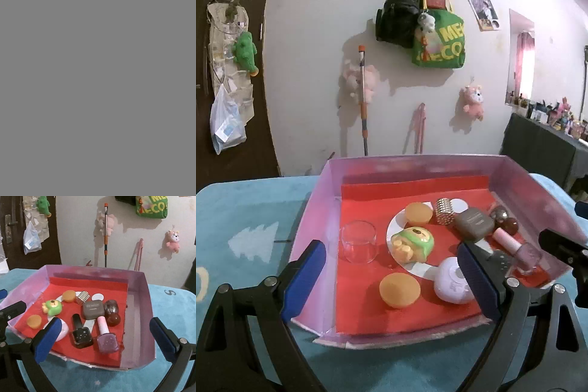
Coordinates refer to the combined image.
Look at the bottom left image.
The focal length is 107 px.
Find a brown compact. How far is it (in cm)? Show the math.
Pixel: (93, 308)
Endpoints: (82, 311), (104, 308)
Size in the image = sqrt((104 - 82)^2 + (311 - 308)^2) = 22 px
Actual size: about 4.8 cm
Depth = focal length * actual size / size in the image = 107 * 4.8 / 22 = 23.3 cm
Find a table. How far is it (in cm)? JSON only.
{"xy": [183, 314], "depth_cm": 22.5}
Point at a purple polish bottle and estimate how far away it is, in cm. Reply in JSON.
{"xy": [107, 341], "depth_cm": 16.4}
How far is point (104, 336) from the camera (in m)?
0.173
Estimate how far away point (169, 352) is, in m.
0.061
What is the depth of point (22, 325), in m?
0.189
